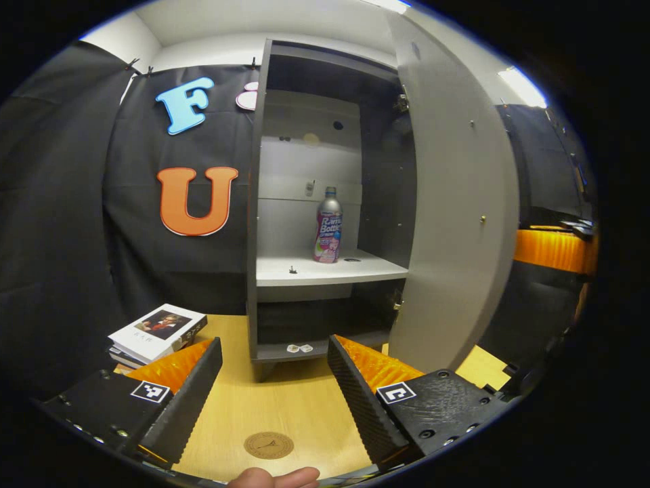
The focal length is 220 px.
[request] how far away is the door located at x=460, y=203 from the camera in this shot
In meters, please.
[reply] 0.338
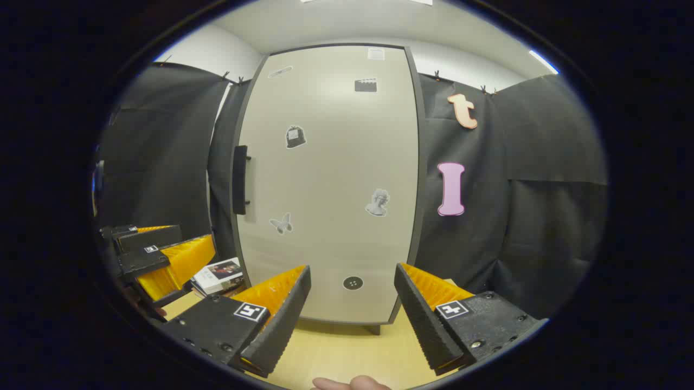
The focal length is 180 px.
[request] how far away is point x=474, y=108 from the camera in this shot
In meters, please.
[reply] 0.779
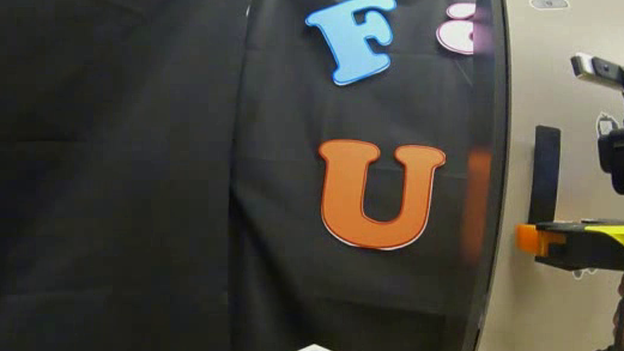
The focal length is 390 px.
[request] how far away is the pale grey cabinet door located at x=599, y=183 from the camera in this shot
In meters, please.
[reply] 0.370
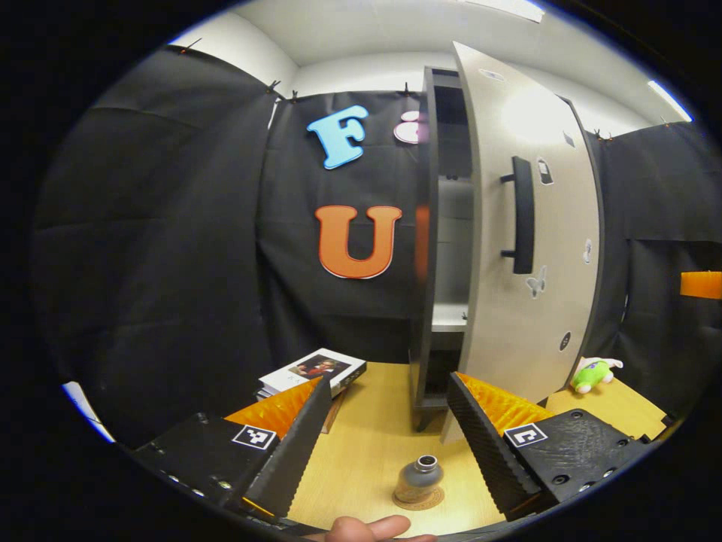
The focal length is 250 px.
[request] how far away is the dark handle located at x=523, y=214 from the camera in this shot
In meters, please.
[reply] 0.202
